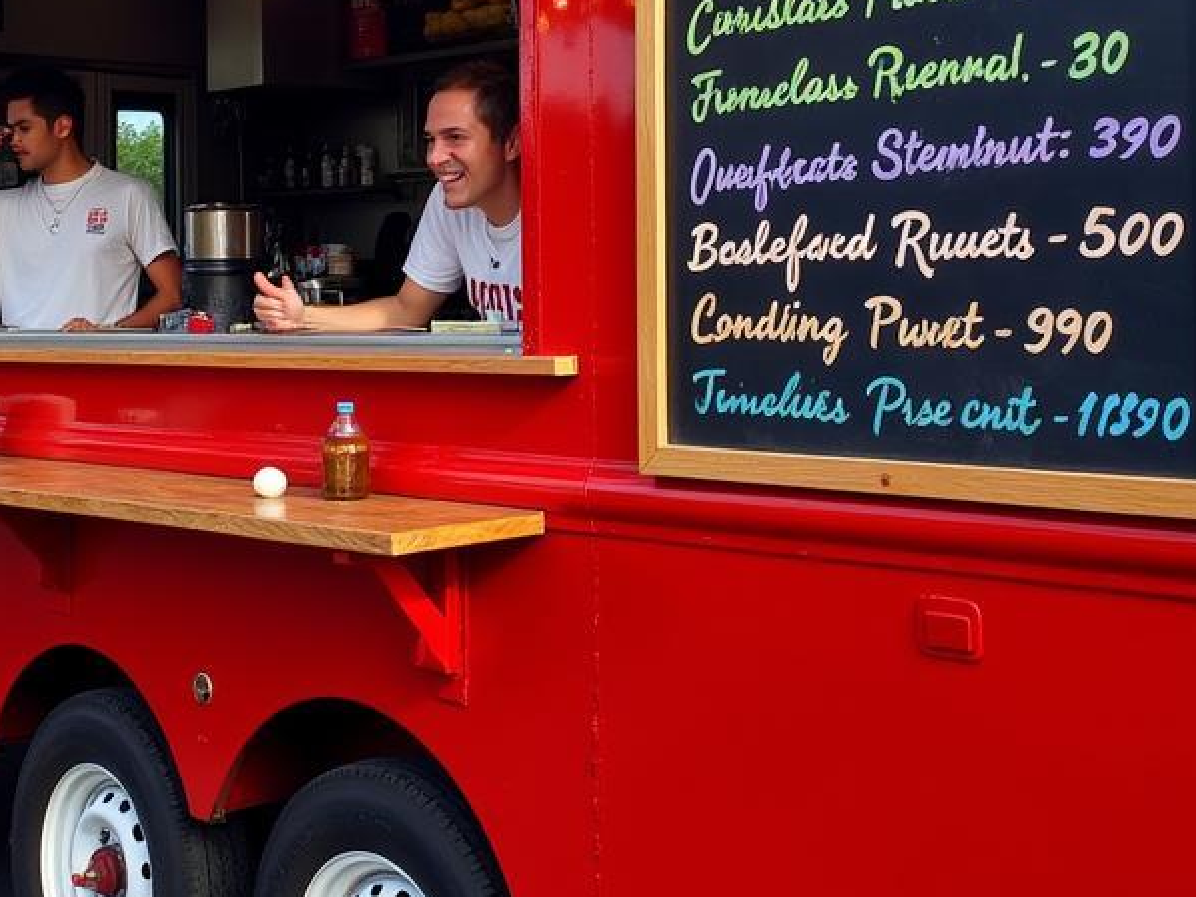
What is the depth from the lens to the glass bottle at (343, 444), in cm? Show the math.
Edge pixels: (346, 401), (345, 500)
Actual size across the line of sight: about 17.9 cm
Size in pixels = sqrt((346 - 345)^2 + (500 - 401)^2) = 99 px
Focal length: about 1850 px
Distance = focal length * actual size / size in pixels = 1850 * 17.9 / 99 = 334.5 cm
